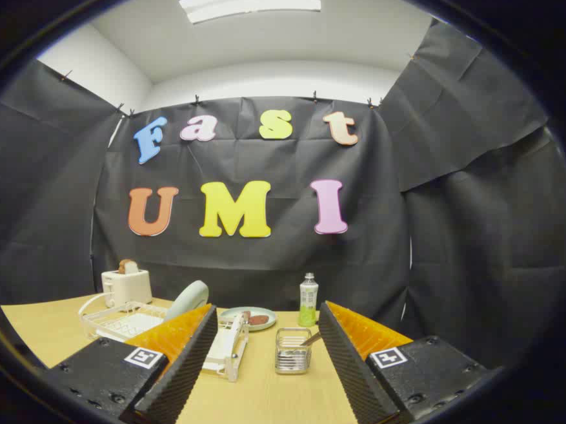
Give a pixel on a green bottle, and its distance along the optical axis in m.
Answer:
(308,301), 0.569 m

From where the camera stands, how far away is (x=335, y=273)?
0.870 meters

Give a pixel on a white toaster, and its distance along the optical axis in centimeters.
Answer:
[127, 286], 52.9 centimeters

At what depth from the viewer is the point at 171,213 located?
35.41 inches

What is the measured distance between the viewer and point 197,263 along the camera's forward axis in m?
0.852

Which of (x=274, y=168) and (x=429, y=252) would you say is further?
(x=274, y=168)

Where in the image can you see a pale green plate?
(187, 299)

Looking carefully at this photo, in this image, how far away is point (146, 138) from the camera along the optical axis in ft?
3.209

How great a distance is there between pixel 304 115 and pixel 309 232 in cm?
77.7

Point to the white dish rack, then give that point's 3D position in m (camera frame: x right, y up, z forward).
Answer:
(135, 322), at (-0.427, -0.365, 0.403)

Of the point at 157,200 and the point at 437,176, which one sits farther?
the point at 157,200

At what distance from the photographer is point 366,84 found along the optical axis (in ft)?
3.915

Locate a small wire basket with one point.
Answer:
(293, 351)

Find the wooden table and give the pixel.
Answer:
(252, 399)

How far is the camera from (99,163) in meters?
0.817

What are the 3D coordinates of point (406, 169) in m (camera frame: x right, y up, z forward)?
(0.631, 0.256, 0.908)

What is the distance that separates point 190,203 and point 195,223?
118 mm

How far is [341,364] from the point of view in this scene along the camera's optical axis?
73 millimetres

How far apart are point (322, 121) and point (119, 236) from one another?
1338 millimetres

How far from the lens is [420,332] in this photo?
1.990ft

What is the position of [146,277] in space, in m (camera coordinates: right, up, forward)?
(-0.542, -0.292, 0.655)

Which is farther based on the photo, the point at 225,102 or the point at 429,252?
the point at 225,102

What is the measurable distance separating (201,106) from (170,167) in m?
0.524
